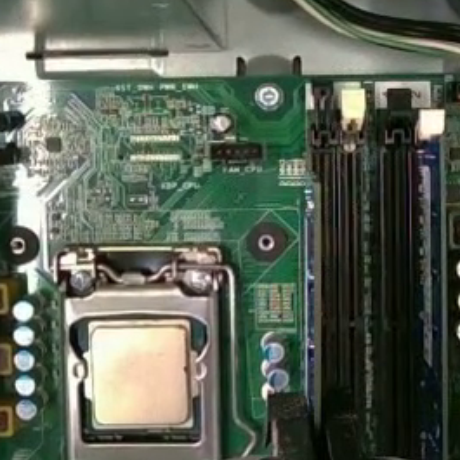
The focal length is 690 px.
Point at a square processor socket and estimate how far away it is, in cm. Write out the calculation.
Position in the image: (139, 386)
Opposite edges: (141, 322), (141, 429)
Apparent size = 429 - 322 = 107 px
Real size ≈ 3.2 cm
Distance from the camera = focal length × real size / apparent size = 690 × 3.2 / 107 = 20.6 cm
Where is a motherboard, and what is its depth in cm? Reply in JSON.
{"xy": [11, 295], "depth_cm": 20.2}
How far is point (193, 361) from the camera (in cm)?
20.2
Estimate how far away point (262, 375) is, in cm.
20.5
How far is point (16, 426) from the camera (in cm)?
20.5
